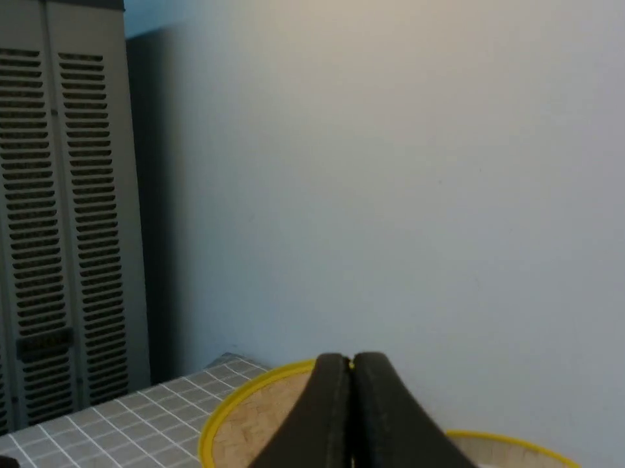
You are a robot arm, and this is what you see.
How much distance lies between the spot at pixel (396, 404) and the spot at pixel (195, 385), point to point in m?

1.007 m.

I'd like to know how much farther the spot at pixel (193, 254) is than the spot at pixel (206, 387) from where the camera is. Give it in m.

0.186 m.

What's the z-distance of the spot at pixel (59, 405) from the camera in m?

1.116 m.

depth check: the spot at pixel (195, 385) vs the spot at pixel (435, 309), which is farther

The spot at pixel (195, 385).

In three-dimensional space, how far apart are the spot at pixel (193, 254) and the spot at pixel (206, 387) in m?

0.298 m.

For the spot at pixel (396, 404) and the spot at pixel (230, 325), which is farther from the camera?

The spot at pixel (230, 325).

